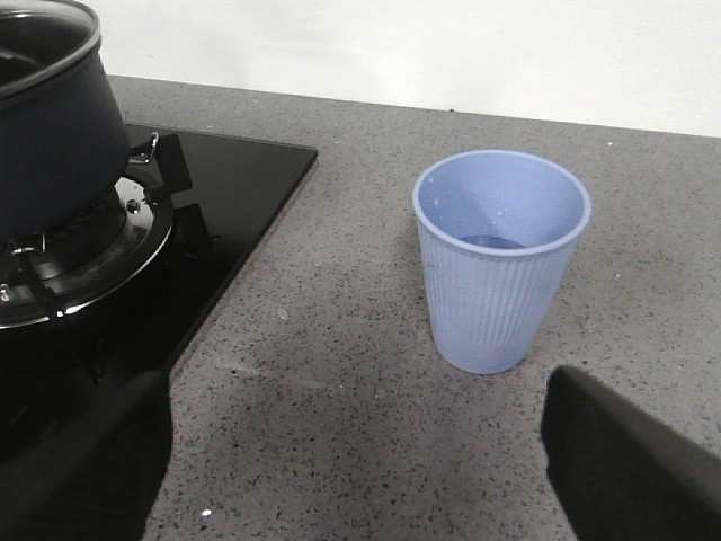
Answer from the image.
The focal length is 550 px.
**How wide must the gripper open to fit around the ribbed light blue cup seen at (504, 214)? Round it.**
about 7 cm

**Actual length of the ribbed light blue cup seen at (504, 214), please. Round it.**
about 12 cm

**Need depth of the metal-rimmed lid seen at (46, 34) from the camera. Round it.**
about 36 cm

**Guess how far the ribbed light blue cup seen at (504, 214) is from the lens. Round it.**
about 31 cm

